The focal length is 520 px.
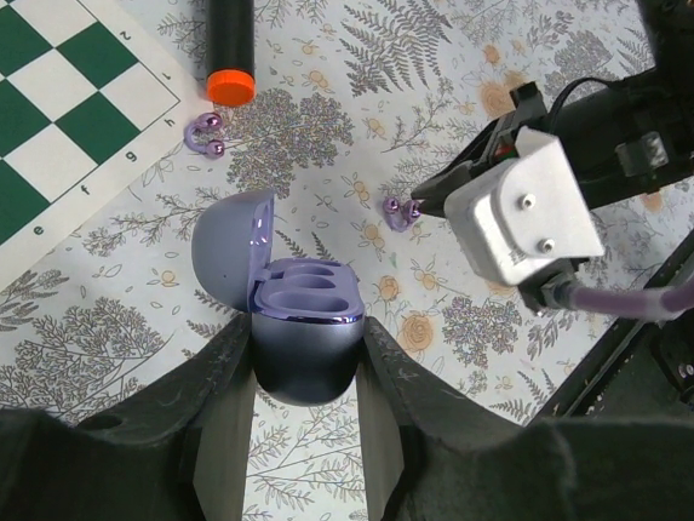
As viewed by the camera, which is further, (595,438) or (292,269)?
(292,269)

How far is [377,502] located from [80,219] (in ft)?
0.860

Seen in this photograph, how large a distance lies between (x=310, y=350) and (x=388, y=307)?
27.4 cm

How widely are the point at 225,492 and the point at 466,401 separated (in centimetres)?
5.0

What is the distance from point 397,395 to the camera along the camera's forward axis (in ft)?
0.292

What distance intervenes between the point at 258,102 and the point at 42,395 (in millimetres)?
241

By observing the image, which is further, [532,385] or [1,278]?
[532,385]

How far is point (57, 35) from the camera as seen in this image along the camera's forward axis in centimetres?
31.9

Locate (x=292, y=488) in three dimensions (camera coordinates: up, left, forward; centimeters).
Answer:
(-14.1, 3.4, 31.9)

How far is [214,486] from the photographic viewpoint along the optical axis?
3.40 inches

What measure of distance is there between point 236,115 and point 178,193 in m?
0.077

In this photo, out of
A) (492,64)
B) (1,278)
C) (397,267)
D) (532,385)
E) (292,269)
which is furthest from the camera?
(492,64)

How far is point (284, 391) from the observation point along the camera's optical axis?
4.83 inches

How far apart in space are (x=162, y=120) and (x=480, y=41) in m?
0.339

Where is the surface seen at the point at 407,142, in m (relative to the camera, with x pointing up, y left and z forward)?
(0.099, -0.050, 0.443)

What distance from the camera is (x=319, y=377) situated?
4.75 inches

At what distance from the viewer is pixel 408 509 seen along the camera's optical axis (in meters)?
0.076

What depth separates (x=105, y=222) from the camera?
306 mm

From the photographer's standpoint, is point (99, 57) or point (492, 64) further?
point (492, 64)

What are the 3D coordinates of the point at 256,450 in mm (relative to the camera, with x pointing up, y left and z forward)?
(-116, 56, 315)

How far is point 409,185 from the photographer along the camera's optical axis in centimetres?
43.1

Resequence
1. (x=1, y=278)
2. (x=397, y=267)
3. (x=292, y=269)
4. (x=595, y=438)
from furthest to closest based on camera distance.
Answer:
(x=397, y=267) > (x=1, y=278) > (x=292, y=269) > (x=595, y=438)

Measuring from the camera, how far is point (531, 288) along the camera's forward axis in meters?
0.220
